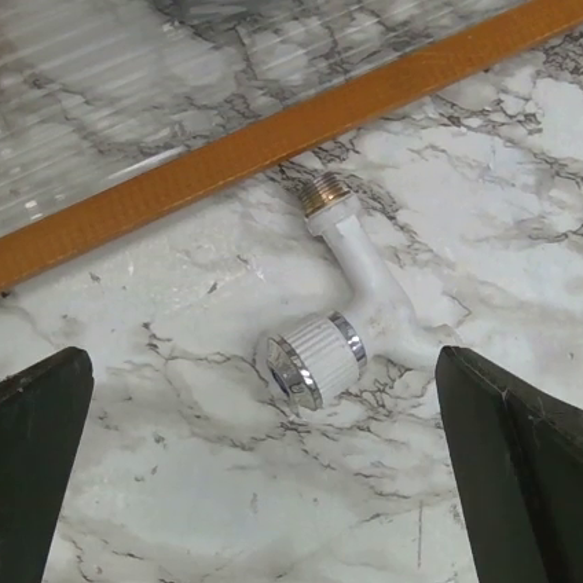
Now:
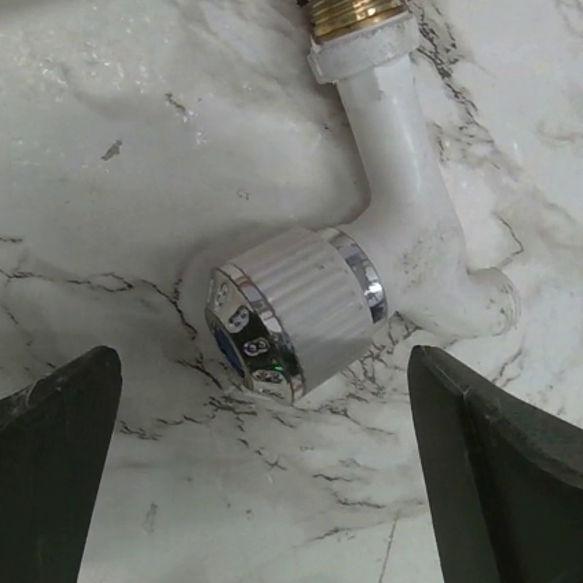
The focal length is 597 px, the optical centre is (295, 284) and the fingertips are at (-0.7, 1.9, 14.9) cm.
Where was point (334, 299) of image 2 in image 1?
[332, 348]
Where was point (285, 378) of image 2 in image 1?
[309, 396]
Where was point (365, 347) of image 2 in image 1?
[362, 379]
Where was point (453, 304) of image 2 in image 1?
[411, 345]
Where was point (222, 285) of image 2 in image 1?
[271, 346]
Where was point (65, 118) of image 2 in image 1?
[188, 275]
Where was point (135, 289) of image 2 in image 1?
[231, 360]
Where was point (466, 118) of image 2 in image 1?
[411, 240]
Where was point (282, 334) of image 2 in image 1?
[302, 365]
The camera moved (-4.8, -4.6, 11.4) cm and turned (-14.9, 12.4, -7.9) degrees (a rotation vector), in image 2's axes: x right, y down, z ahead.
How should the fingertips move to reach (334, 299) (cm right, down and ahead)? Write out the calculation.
Same point in image 1: (332, 348)
Lens distortion: small
With the camera's turn undone = (332, 348) rotated by (14.9, -12.4, 7.9) degrees = (203, 187)
Shift in x = 203 - 334 = -131 px
Pixels from centre = 203 - 295 = -92 px
Depth = (focal length * move right - pixels from centre * move ahead) / shift = (597 * (-4.8) - (-92) * 11.4) / (-131) = (-2865.6 - (-1048.8)) / (-131) = -1816.8 / (-131) = 13.9 cm
Right of the camera = (x - centre x) * depth / focal length = (334 - 295) * 13.9 / 597 = 0.9 cm
Down from the camera = (y - centre y) * depth / focal length = (299 - 284) * 13.9 / 597 = 0.3 cm
From the fingertips = (right, down, depth) - fingertips = (0.9, 0.3, 13.9) - (-0.7, 1.9, 14.9) = (1.6, -1.6, -1.0) cm
Between the fingers? maybe
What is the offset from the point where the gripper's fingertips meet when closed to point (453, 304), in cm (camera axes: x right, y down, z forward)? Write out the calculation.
Same point in image 1: (411, 345)
Lens distortion: small
With the camera's turn undone = (411, 345) rotated by (14.9, -12.4, 7.9) degrees = (282, 195)
Shift in x = 282 - 453 = -171 px
Pixels from centre = 282 - 295 = -13 px
Depth = (focal length * move right - pixels from centre * move ahead) / shift = (597 * (-4.8) - (-13) * 11.4) / (-171) = (-2865.6 - (-148.2)) / (-171) = -2717.4 / (-171) = 15.9 cm
Right of the camera = (x - centre x) * depth / focal length = (453 - 295) * 15.9 / 597 = 4.2 cm
Down from the camera = (y - centre y) * depth / focal length = (304 - 284) * 15.9 / 597 = 0.5 cm
From the fingertips = (right, down, depth) - fingertips = (4.2, 0.5, 15.9) - (-0.7, 1.9, 14.9) = (4.9, -1.4, 1.0) cm
Between the fingers? no
